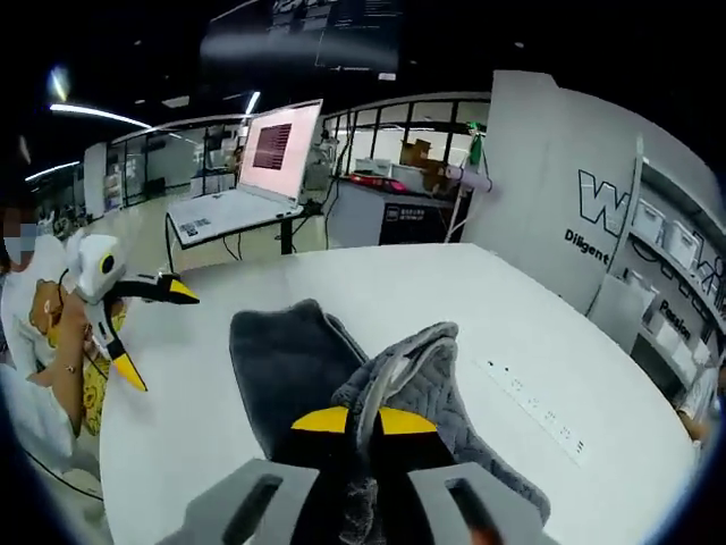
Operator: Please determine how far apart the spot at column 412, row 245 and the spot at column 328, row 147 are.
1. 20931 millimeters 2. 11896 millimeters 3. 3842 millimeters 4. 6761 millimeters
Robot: 3.
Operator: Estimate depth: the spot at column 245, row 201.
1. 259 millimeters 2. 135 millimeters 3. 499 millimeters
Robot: 3.
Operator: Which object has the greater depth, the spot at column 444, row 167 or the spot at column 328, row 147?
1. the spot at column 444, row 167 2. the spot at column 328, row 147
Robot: 2.
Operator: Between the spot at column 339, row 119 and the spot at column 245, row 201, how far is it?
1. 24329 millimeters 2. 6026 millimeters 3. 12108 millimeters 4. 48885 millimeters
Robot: 2.
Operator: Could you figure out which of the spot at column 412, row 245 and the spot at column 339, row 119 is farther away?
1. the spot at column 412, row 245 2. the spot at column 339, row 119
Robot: 2.
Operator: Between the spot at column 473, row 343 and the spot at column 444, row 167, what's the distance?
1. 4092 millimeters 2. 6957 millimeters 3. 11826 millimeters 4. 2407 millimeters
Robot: 4.
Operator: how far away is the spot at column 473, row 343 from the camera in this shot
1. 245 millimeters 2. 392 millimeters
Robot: 2.
